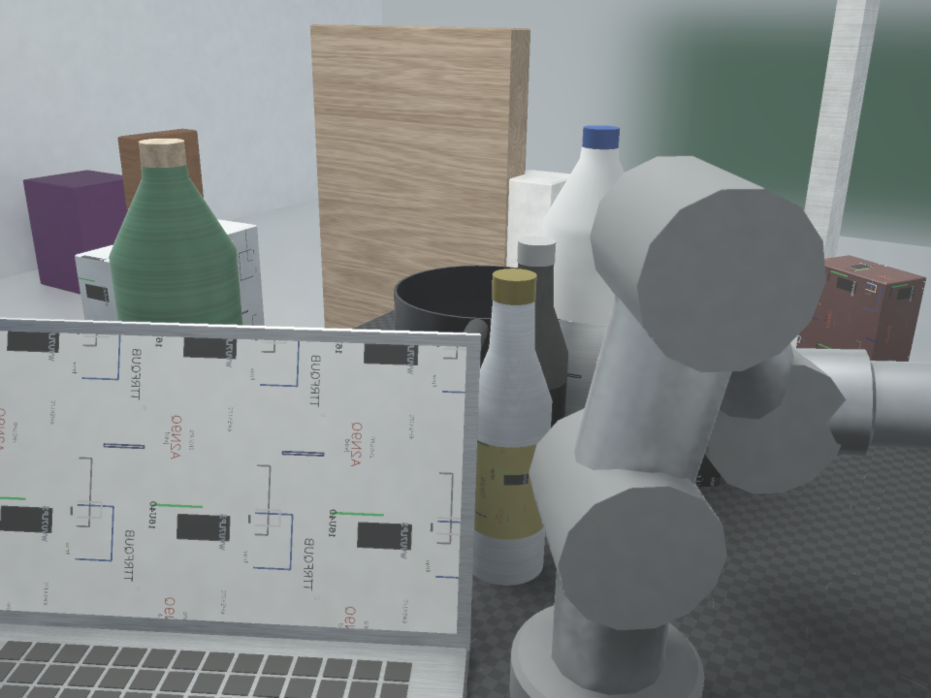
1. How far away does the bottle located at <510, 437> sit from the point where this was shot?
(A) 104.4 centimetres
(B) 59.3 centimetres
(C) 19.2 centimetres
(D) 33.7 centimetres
B
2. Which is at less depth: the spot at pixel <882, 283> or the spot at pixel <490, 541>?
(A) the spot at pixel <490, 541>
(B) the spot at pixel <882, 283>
A
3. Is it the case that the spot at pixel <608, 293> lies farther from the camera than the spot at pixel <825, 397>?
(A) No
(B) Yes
B
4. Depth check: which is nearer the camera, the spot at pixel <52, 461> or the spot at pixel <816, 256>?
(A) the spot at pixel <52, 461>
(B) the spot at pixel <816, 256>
B
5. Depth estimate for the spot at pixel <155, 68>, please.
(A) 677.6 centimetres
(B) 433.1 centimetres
B
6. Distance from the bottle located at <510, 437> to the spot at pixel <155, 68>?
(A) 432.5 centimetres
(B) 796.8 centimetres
A
